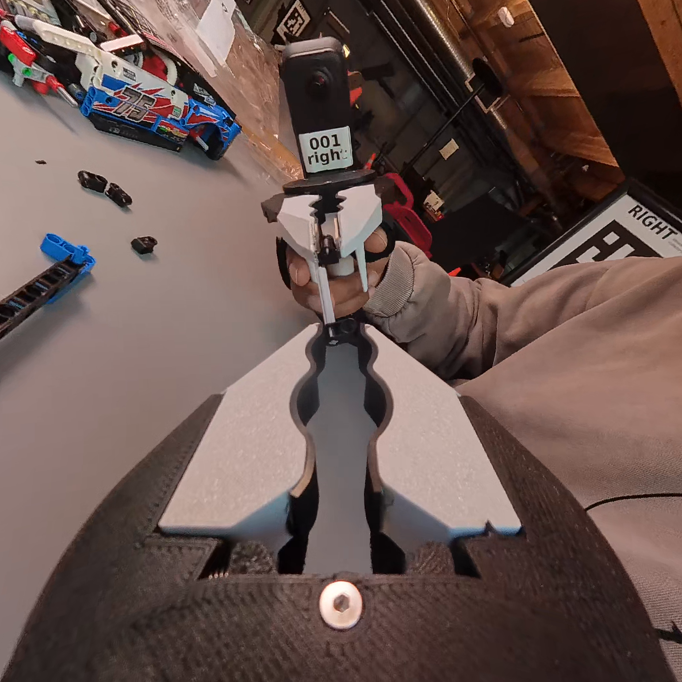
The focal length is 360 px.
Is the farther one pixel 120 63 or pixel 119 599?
pixel 120 63

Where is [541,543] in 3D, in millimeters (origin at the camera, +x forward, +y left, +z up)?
(59, -35, -35)

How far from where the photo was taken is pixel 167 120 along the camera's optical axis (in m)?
0.357

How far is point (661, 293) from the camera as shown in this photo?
29.3 cm

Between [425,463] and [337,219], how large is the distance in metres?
0.155

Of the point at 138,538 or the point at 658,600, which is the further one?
the point at 658,600

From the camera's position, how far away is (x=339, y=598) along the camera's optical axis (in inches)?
1.96

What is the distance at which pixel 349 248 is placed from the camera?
7.17 inches

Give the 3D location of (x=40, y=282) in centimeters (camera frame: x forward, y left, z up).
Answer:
(15.5, 12.8, 2.4)

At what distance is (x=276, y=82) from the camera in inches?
22.93

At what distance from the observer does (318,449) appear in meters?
0.233

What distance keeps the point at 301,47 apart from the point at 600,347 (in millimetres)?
315

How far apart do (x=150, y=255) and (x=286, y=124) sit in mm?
804

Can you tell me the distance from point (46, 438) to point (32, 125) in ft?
0.757

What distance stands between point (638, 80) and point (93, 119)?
15.767 ft

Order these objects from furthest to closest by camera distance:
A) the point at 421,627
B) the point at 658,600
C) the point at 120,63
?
the point at 120,63
the point at 658,600
the point at 421,627

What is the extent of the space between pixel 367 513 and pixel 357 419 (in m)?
0.083

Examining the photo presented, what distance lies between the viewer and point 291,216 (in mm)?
214

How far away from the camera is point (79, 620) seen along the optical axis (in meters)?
0.050

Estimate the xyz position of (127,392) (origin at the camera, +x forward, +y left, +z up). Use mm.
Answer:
(166, 99, -24)

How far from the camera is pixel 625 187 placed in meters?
0.719

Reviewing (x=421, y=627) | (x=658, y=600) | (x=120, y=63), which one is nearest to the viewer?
(x=421, y=627)
